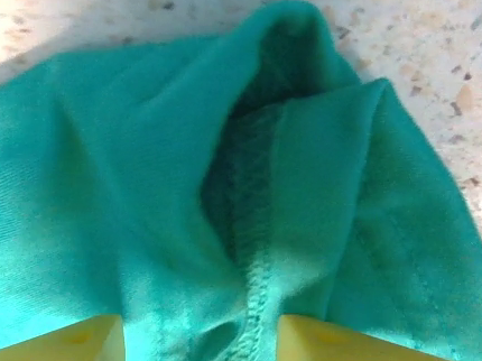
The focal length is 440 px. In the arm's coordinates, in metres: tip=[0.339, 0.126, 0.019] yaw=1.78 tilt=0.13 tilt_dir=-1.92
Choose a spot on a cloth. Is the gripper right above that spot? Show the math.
Cloth: at (200, 186)
Where the gripper would land: (199, 336)
Gap right in the picture ≈ 0.000 m
Gap up in the picture ≈ 0.036 m
Picture right, in the arm's axes = (cos(yaw), sin(yaw)) = (cos(1.78), sin(1.78)) = (-0.208, 0.978)
Picture up, in the arm's axes = (-sin(yaw), cos(yaw)) = (-0.978, -0.208)
Move = gap right * picture right + gap up * picture up = 0.000 * (-0.208, 0.978) + 0.036 * (-0.978, -0.208) = (-0.035, -0.007) m
Target = tip + move = (0.339, 0.126) + (-0.035, -0.007) = (0.304, 0.119) m
Length of the move = sqrt((-0.035)^2 + (-0.007)^2) = 0.036 m
Lined up (within 0.02 m)? 0.036 >= 0.02, so no
